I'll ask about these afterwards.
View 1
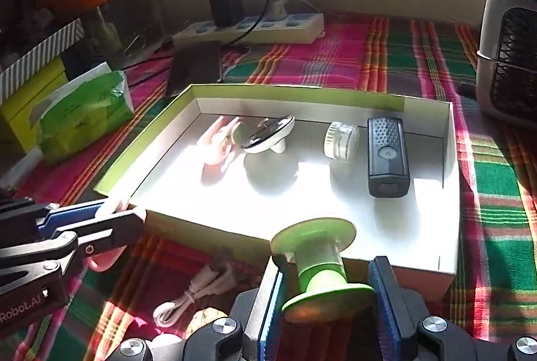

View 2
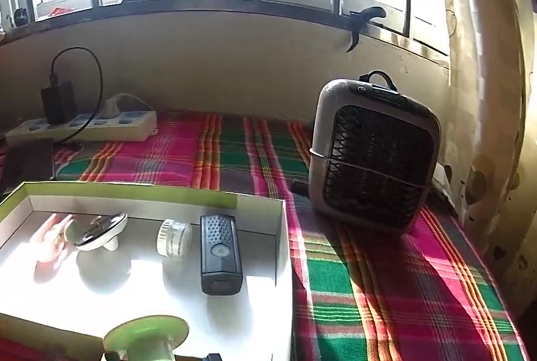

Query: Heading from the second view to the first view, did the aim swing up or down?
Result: down
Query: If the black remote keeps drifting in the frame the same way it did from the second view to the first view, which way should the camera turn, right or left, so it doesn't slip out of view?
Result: right
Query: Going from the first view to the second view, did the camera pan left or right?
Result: right
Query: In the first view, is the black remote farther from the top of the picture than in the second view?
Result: no
